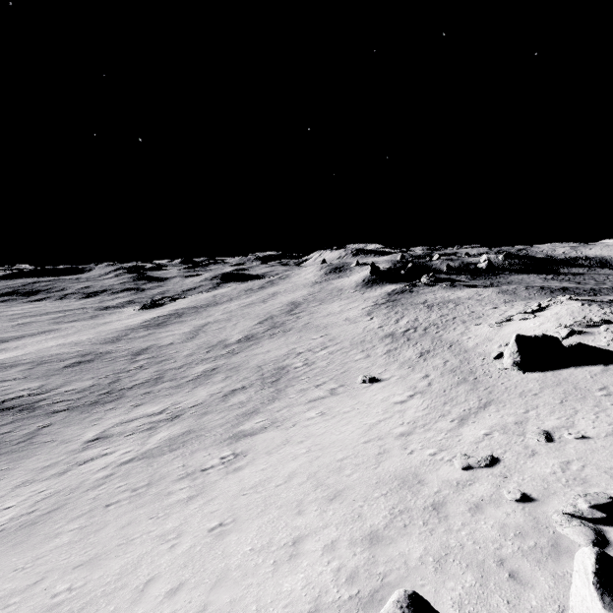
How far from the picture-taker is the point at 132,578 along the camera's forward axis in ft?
29.4

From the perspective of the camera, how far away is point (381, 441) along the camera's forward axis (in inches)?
572

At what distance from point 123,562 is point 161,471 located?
664 centimetres

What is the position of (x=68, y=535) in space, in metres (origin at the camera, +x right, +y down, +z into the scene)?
(-9.13, 8.82, 11.99)

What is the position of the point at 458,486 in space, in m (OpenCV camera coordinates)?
(4.80, 5.74, 9.96)

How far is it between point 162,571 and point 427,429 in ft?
37.9

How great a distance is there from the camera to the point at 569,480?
9.03m

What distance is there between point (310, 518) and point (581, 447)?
9.37 meters

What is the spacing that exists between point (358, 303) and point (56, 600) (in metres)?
52.5

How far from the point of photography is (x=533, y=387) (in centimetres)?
1699

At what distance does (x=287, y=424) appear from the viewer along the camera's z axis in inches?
759

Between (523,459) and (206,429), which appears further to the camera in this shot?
(206,429)

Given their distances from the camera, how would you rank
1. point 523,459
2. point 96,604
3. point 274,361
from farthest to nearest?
point 274,361 → point 523,459 → point 96,604

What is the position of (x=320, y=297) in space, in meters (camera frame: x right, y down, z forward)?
(3.07, -1.82, 70.83)

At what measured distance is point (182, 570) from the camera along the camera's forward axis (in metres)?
8.80

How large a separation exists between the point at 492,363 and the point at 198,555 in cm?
2098

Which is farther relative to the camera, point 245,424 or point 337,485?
point 245,424

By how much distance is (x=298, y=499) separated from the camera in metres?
11.0

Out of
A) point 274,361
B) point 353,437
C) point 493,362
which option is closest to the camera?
point 353,437

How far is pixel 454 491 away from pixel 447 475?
3.18 feet

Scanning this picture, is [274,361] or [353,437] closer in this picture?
[353,437]

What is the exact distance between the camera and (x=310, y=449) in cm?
1524

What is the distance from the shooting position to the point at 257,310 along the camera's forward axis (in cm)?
6872
